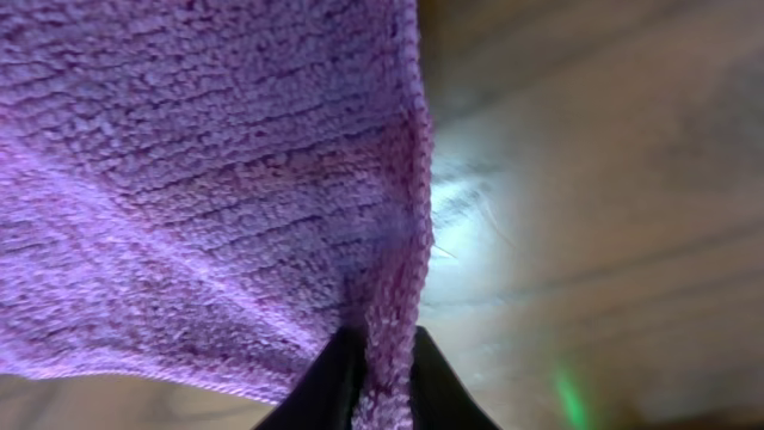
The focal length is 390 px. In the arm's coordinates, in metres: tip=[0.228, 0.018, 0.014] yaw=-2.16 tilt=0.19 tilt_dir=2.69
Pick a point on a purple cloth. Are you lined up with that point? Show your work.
Purple cloth: at (216, 141)
Spot straight below the gripper: (377, 355)
Gap right in the image ≈ -0.034 m
Gap up in the image ≈ 0.048 m
Image right, in the arm's axes = (cos(yaw), sin(yaw)) = (cos(-2.16), sin(-2.16)) = (-0.556, -0.831)
Image up, in the arm's axes = (-sin(yaw), cos(yaw)) = (0.831, -0.556)
Move = gap right × image right + gap up × image up = -0.034 × (-0.556, -0.831) + 0.048 × (0.831, -0.556) = (0.059, 0.002) m
Target = tip + move = (0.228, 0.018) + (0.059, 0.002) = (0.287, 0.020) m
Distance to move = √(0.059² + 0.002²) = 0.059 m
Lined up (within 0.02 m)? 0.059 ≥ 0.02, so no
